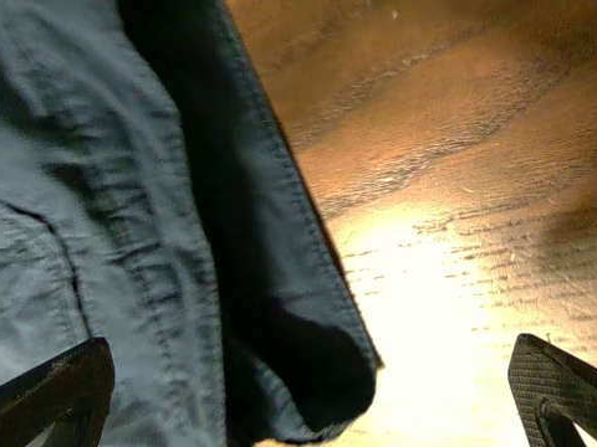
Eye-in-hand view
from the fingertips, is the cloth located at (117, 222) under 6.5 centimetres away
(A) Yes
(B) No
(B) No
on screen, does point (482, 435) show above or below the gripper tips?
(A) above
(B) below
(B) below
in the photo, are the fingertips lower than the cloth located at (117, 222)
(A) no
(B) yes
(B) yes
